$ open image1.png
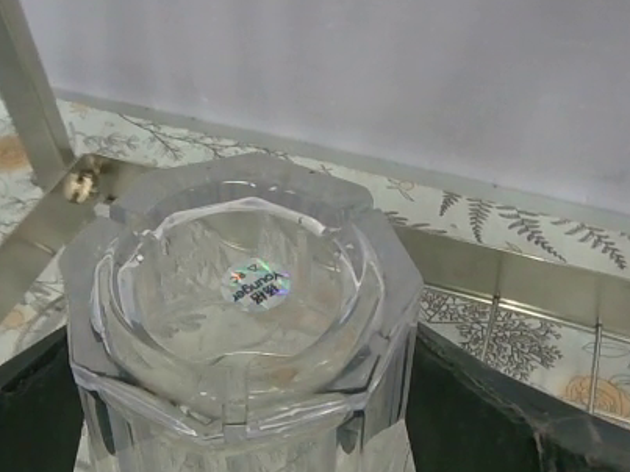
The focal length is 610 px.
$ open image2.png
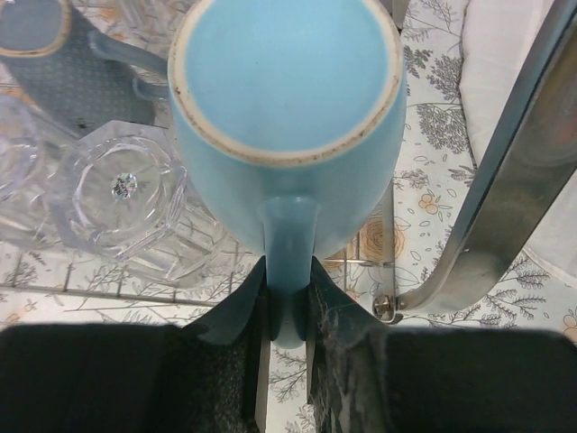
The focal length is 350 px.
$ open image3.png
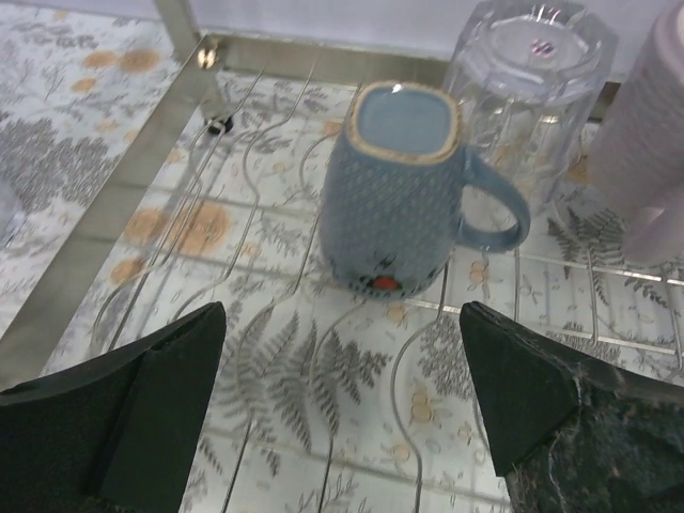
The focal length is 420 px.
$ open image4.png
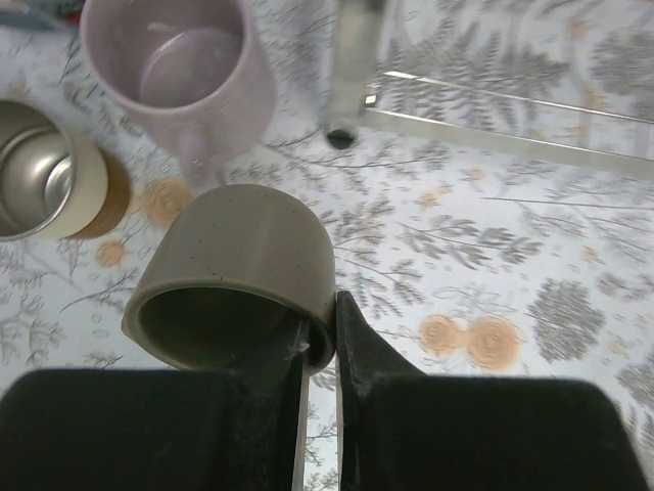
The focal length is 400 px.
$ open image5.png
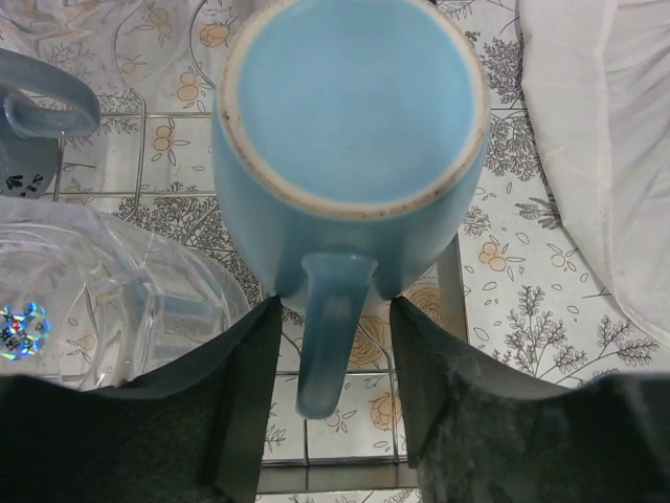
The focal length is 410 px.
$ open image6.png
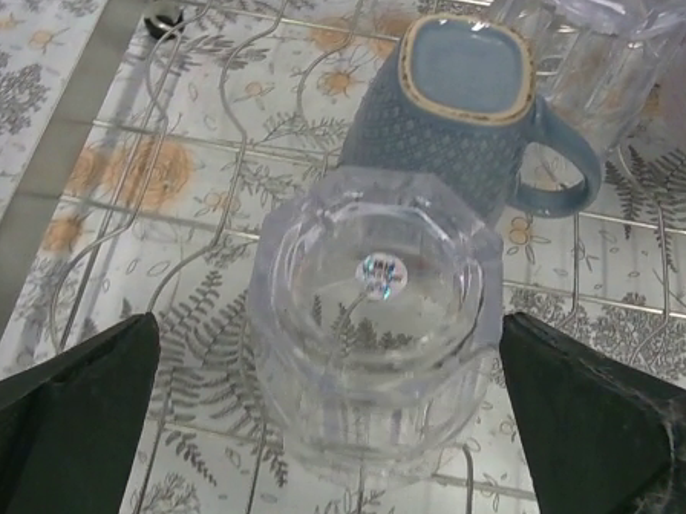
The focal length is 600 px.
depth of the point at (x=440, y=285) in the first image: 25.5 centimeters
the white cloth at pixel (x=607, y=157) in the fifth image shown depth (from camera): 23.3 centimeters
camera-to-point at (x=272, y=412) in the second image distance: 25.7 centimeters
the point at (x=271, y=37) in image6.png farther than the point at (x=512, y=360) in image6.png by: 21.9 centimeters
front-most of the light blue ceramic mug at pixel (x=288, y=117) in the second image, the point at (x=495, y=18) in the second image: The light blue ceramic mug at pixel (x=288, y=117) in the second image
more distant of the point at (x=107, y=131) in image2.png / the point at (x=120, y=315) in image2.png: The point at (x=120, y=315) in image2.png
